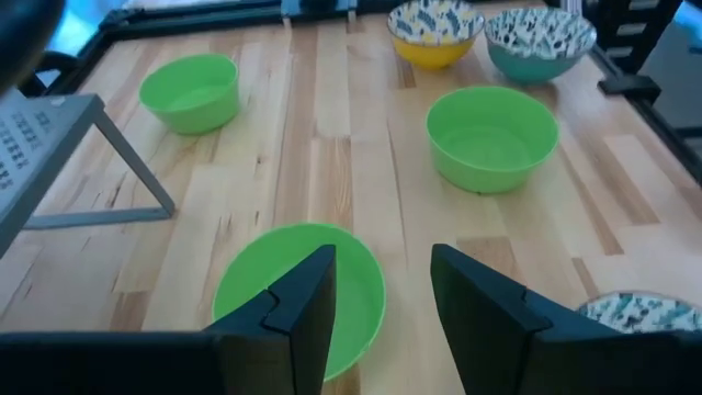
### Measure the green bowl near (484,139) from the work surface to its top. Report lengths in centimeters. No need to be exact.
Its top is 4 cm up.

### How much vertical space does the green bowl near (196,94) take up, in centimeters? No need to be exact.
It's 4 cm tall.

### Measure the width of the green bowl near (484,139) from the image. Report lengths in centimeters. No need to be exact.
12 cm, roughly.

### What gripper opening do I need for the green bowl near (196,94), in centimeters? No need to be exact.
Looks like 12 cm.

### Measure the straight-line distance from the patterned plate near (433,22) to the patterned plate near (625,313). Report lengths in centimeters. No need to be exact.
My estimate is 43 cm.

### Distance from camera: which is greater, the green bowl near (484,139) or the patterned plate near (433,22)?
The patterned plate sits farther back.

